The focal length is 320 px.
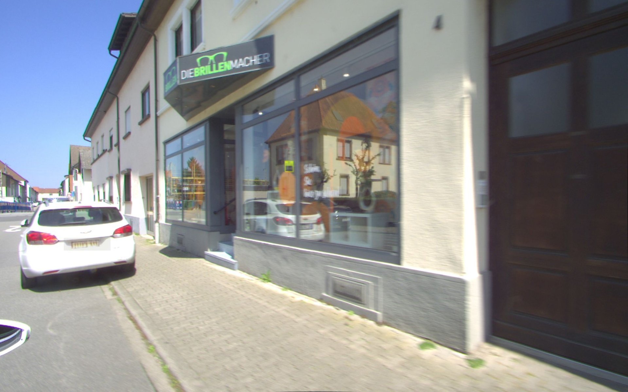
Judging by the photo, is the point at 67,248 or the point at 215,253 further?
the point at 215,253

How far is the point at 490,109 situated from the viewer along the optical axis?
3.01 metres

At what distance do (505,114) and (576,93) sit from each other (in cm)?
51

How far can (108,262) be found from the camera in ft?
19.0

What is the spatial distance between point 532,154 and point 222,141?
640cm

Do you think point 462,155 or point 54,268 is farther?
point 54,268

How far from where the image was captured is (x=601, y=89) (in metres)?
2.45

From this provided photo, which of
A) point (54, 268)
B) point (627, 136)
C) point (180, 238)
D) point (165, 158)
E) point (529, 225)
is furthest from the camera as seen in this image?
point (165, 158)

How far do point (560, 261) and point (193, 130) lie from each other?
814 cm

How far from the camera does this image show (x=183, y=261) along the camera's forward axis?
760 centimetres

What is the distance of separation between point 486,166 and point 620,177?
3.00 ft

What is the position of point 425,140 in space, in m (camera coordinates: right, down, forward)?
(1.09, -0.58, 3.16)

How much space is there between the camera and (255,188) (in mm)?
6509

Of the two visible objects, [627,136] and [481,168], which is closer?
[627,136]

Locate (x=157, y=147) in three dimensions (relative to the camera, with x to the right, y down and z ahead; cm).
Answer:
(-553, -185, 1129)

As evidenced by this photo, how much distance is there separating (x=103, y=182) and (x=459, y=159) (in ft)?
88.8

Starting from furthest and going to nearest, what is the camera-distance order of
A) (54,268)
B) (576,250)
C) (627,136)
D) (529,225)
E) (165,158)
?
(165,158), (54,268), (529,225), (576,250), (627,136)

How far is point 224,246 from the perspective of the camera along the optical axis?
7410 mm

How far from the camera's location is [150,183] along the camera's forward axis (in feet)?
44.2

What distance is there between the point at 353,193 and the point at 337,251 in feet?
2.91

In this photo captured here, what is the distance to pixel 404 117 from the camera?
11.0 ft

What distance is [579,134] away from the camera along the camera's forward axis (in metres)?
2.54

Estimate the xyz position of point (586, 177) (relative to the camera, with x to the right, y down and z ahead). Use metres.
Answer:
(2.15, -0.18, 2.53)
